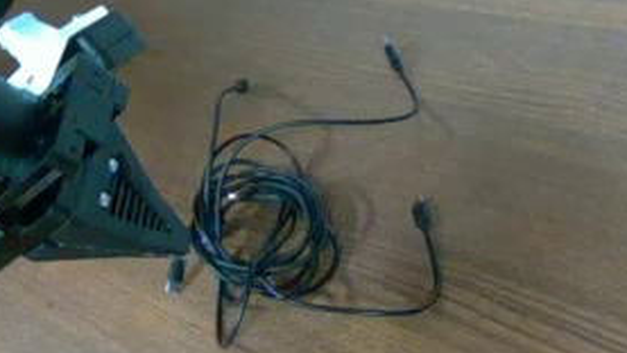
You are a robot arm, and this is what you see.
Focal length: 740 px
- lens-to-point <263, 66> distance: 65.9 centimeters.
- point <245, 48> distance from lens: 68.9 centimeters.
- nearest pick (point <311, 336>, point <422, 84>): Point <311, 336>.
